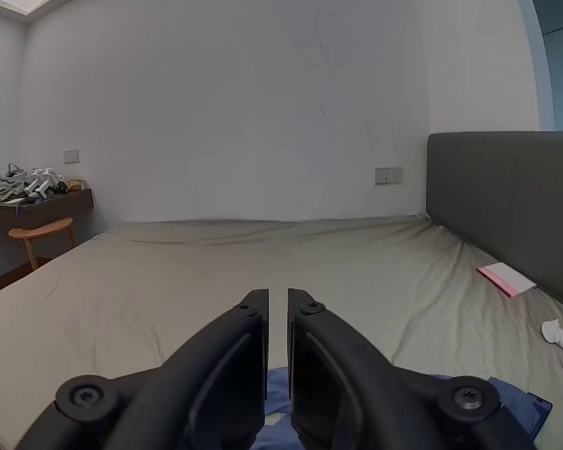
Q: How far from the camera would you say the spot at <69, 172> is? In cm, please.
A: Approximately 151.3cm.
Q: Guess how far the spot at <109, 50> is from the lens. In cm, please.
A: Approximately 124.2cm.
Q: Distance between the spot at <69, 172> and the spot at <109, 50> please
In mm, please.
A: Approximately 947mm.
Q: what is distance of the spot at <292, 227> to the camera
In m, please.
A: Approximately 1.440m.
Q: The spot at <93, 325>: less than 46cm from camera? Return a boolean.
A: False
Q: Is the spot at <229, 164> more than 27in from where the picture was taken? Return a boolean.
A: True
